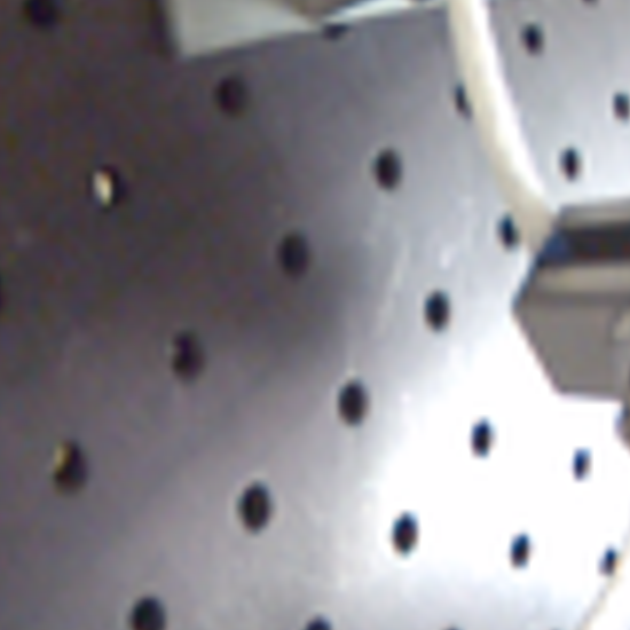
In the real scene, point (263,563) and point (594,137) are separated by 11 centimeters, point to point.
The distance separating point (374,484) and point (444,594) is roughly 3 centimeters.
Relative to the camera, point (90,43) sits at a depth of 13 centimeters.
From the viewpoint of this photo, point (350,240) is 15 centimeters away.
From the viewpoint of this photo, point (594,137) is 19 centimeters away.
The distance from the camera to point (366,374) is 16 centimeters.
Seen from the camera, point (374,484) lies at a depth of 16 centimeters.
